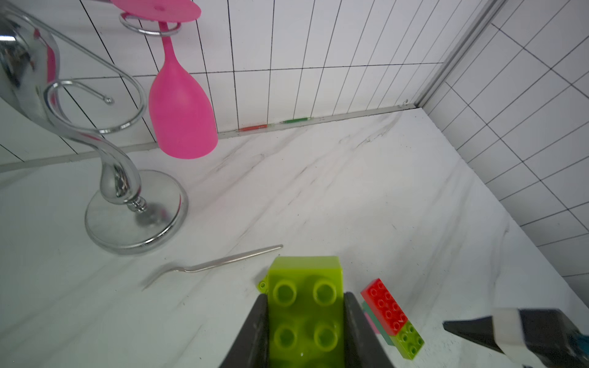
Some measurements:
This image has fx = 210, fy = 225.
Can you measure the lime-green studded plastic brick located at (304, 271) to the thin silver metal utensil located at (223, 261) in cm? Answer in a sentence.
It's about 32.1 cm.
What depth does the camera see the thin silver metal utensil located at (223, 261) at in cm? Answer in a sentence.
It's roughly 36.1 cm from the lens.
What's the z-distance of the point at (140, 272) from the camera in cm? Answer in a sentence.
I'd say 32.7 cm.
Which is the more faraway one, the lime-green studded plastic brick located at (304, 271) or the point at (354, 189)? Answer in a sentence.
I think the point at (354, 189).
From where the camera stands, is the point at (222, 172) or the point at (170, 257) closer? Answer in a sentence.
The closer one is the point at (170, 257).
The point at (61, 308) — depth in cm? Tell me briefly.
28.8 cm, roughly.
